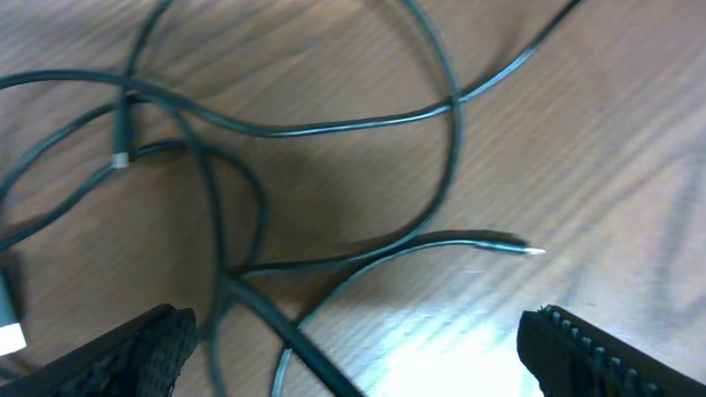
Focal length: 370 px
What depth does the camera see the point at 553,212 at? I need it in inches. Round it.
7
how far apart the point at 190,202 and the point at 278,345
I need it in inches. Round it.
3
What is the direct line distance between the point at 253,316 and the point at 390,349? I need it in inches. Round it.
3
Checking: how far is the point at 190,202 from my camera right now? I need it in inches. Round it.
7
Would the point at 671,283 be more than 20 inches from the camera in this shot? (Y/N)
N
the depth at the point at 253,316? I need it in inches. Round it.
7
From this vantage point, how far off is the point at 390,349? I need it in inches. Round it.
7
